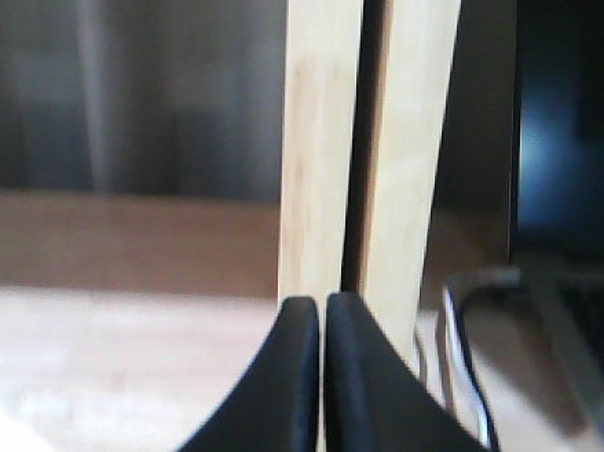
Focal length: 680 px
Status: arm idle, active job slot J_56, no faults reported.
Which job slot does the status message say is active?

The active job slot is J_56.

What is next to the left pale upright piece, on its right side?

Another pale upright piece is next to it, with a narrow dark gap between them.

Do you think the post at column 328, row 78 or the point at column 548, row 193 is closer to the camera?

post at column 328, row 78

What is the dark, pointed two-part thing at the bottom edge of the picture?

The gripper's fingers

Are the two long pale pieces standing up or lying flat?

Standing upright

